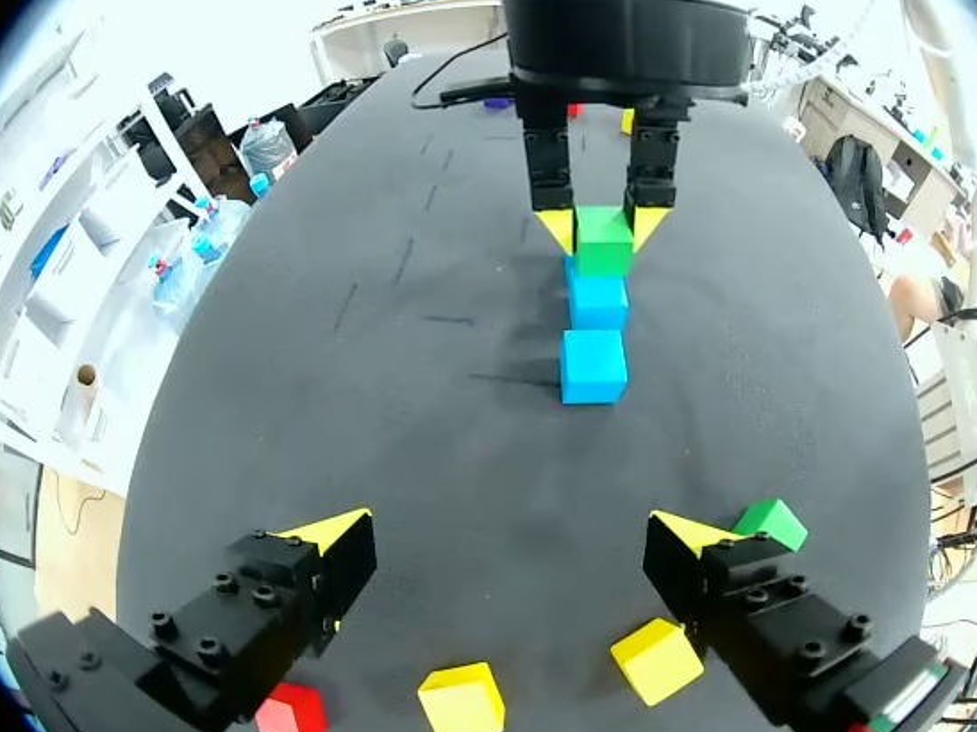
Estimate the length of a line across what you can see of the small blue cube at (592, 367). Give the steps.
Real size ≈ 3.3 cm
Edges: (561, 367), (626, 367)
Size in pixels = 626 − 561 = 65 px
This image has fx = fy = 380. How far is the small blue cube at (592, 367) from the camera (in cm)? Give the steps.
Depth = focal length × real size ÷ size in pixels = 380 × 3.3 ÷ 65 = 19.3 cm
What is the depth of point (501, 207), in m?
0.28
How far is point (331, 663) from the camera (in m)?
0.14
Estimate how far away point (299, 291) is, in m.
0.25
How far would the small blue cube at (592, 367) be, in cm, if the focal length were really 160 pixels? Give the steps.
Depth = focal length × real size ÷ size in pixels = 160 × 3.3 ÷ 65 = 8.1 cm
